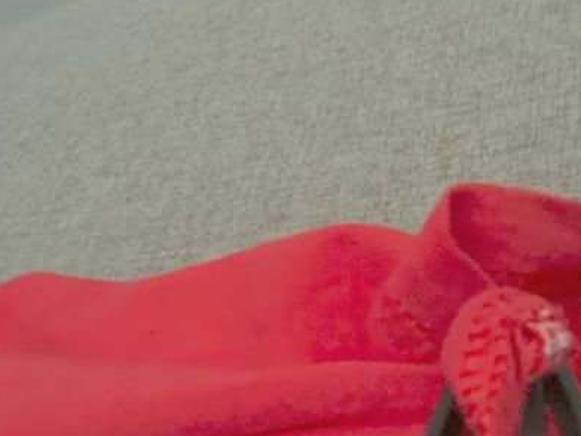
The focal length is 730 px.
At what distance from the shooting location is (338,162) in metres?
0.184

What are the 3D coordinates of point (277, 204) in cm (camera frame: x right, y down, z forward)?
(-0.3, -0.3, 18.7)

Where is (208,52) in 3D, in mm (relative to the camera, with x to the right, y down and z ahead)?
(-25, -52, 259)

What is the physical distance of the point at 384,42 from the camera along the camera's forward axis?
20.8cm

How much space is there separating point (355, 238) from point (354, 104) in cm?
6.7

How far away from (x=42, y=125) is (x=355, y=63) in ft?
0.419

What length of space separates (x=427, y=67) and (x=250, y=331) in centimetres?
8.8

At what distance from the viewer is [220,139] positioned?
8.60 inches

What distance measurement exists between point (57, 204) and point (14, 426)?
0.350 ft

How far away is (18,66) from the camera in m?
0.345

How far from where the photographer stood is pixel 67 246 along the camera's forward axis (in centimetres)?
22.4

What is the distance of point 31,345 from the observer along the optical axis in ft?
0.582

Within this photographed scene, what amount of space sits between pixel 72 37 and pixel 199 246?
0.581 ft

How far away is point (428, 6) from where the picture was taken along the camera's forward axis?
209 mm

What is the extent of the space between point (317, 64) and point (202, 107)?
0.125 feet

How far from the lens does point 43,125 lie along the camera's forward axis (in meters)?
0.286

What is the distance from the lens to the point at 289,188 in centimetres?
18.8

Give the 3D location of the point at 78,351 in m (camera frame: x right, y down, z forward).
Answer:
(-0.044, 0.029, 0.168)
